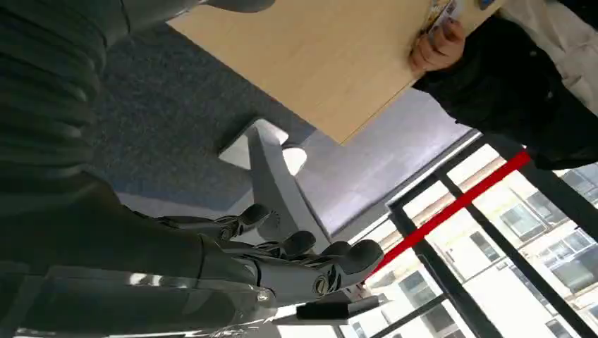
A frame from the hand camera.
Query: What distance separates the spot at pixel x=118, y=144 from the camera? No need to be exact. Reply in plain English.
Result: Approximately 4 ft.
Query: Work out how far the spot at pixel x=424, y=151 is from the camera's viewpoint. No need to be exact. Reply in plain English.
Result: Somewhere near 9 ft.
Query: How far is the spot at pixel x=545, y=290 from me, looking through this camera? No need to be exact. Reply in plain English.
Result: The depth is 8 ft.
Query: camera to the spot at pixel x=422, y=296 distance pls
No need to be exact. Reply in plain English.
Result: 10 ft or so.
